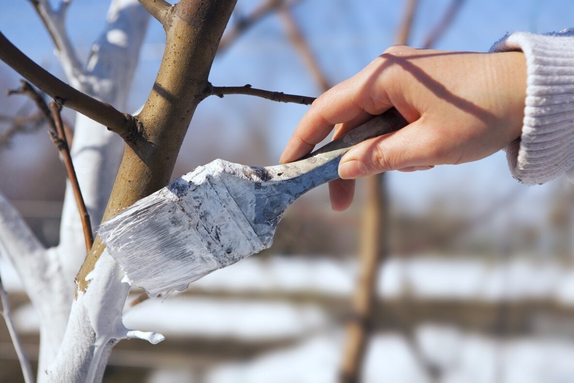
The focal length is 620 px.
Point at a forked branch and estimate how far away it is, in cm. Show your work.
Pixel: (62, 147)
Edges: (23, 80), (90, 249)
Size in pixels = sqrt((90 - 23)^2 + (249 - 80)^2) = 182 px
Actual size ≈ 14.2 cm
Depth = focal length * actual size / size in pixels = 620 * 14.2 / 182 = 48.4 cm
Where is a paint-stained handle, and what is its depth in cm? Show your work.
Pixel: (334, 151)
Edges: (275, 180), (401, 115)
Size in pixels = sqrt((401 - 275)^2 + (180 - 115)^2) = 142 px
Actual size ≈ 8.9 cm
Depth = focal length * actual size / size in pixels = 620 * 8.9 / 142 = 38.9 cm
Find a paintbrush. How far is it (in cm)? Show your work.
Pixel: (220, 214)
Edges: (119, 262), (406, 122)
Size in pixels = sqrt((406 - 119)^2 + (262 - 122)^2) = 319 px
Actual size ≈ 19.1 cm
Depth = focal length * actual size / size in pixels = 620 * 19.1 / 319 = 37.1 cm
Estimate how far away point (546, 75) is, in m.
0.357
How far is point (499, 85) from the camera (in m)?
0.360
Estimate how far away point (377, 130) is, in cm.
39.9
